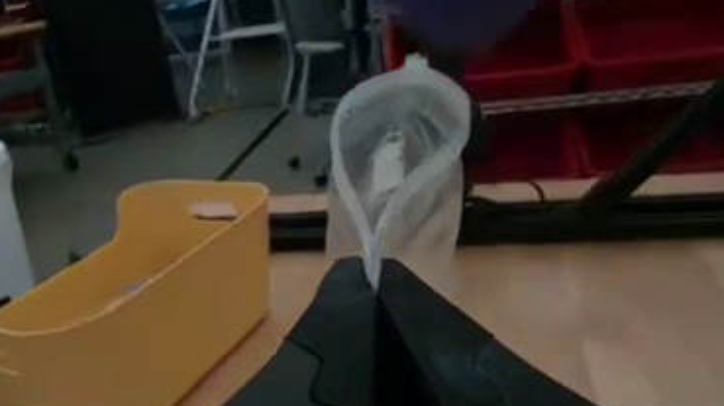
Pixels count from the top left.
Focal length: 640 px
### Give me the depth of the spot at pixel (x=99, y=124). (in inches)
approximately 171.5 in

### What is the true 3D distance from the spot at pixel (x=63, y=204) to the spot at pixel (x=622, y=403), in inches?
approximately 131.0 in

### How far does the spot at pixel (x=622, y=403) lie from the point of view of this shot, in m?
approximately 0.461 m

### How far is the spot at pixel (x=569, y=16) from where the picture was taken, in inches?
approximately 75.8 in

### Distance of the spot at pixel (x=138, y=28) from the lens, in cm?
approximately 442.7 cm

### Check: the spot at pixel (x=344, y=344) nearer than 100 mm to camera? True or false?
true

